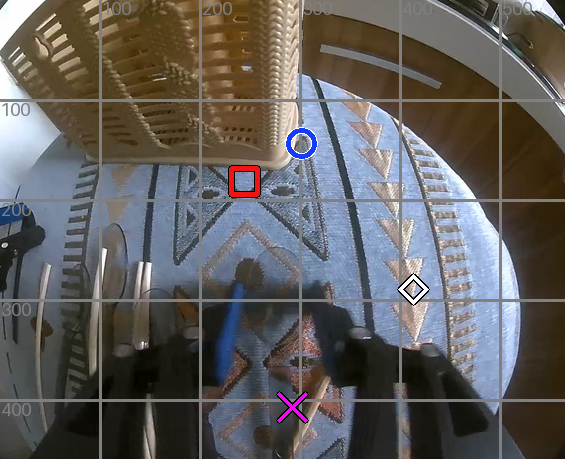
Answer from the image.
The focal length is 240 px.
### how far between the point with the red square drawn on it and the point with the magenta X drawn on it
14.2 cm

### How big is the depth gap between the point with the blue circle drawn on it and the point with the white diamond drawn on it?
2.9 cm

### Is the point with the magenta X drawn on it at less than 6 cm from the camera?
no

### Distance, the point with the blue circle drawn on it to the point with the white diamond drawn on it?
12.3 cm

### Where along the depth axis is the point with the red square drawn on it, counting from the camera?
14.9 cm

